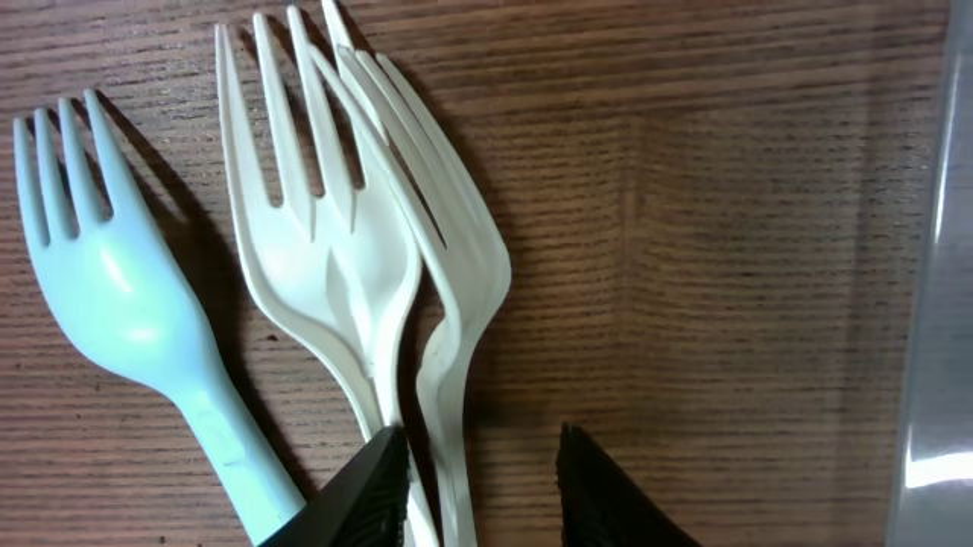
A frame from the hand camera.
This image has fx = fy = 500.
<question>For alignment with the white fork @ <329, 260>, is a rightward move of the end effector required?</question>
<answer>no</answer>
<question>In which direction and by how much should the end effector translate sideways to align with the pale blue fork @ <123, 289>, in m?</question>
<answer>left by 0.062</answer>
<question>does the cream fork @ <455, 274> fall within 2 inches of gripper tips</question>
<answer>yes</answer>
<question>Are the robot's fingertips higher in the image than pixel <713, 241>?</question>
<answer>no</answer>
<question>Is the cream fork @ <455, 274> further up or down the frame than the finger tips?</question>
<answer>up</answer>
